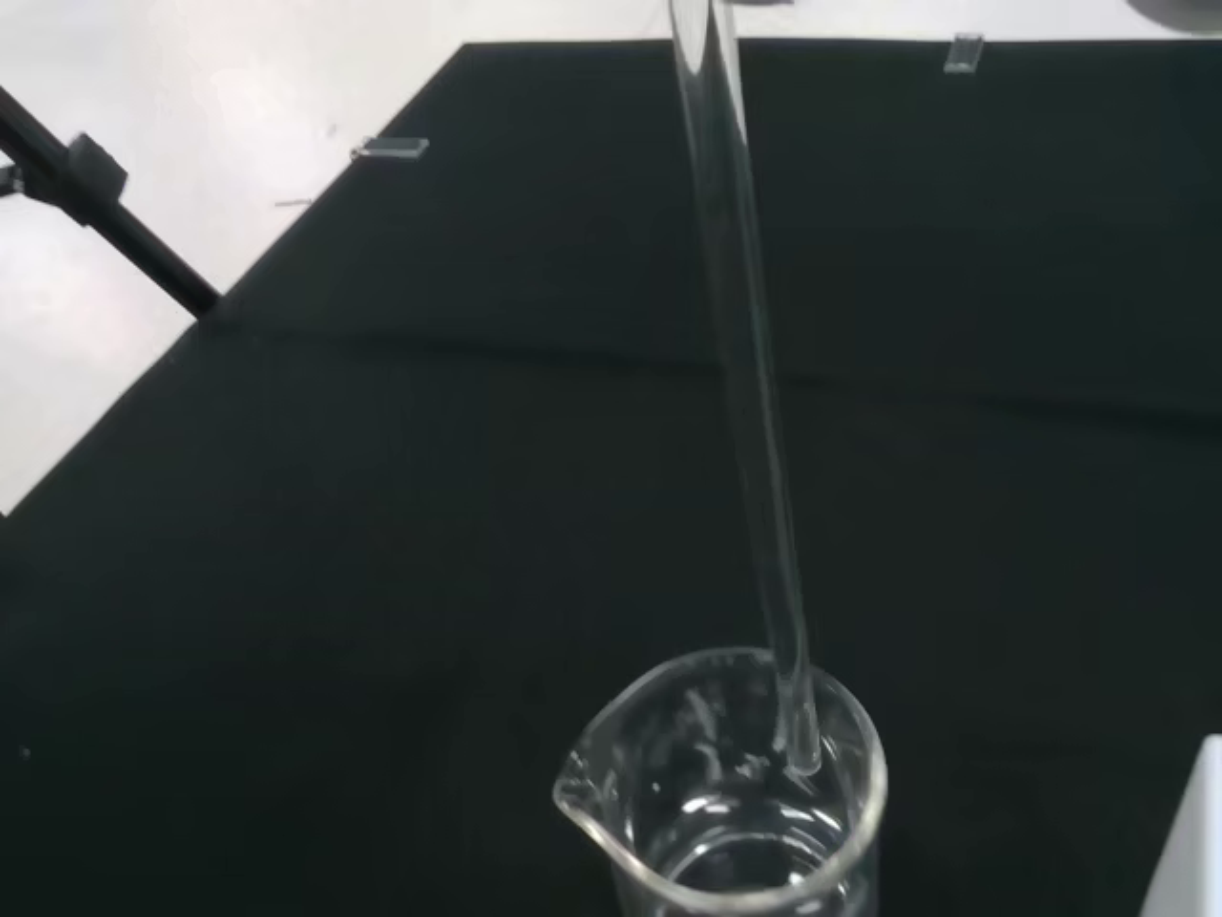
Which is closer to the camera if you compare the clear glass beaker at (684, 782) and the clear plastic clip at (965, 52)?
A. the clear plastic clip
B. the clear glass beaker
B
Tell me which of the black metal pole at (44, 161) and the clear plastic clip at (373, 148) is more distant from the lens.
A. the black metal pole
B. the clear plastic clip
B
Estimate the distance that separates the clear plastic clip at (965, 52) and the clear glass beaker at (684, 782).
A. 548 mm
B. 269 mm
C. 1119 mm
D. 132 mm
A
